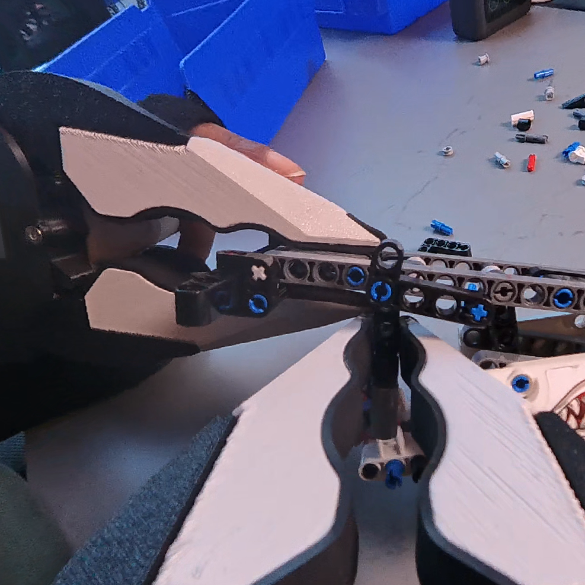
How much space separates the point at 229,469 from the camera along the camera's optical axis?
8.2 cm

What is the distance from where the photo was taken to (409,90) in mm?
476

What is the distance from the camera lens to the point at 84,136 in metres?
0.169

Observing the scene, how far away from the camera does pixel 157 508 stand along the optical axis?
77 millimetres

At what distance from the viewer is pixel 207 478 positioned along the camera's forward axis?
0.081 m

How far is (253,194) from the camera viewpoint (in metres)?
0.156

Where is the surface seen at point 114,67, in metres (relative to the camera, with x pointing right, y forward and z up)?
(-0.176, 0.611, 0.229)

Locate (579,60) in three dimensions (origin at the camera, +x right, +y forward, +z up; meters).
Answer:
(0.244, 0.395, 0.192)

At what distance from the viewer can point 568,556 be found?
0.184 feet

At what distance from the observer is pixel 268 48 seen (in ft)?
1.627

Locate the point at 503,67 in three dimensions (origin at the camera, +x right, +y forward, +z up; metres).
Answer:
(0.195, 0.438, 0.199)

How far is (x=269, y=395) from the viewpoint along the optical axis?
101 mm
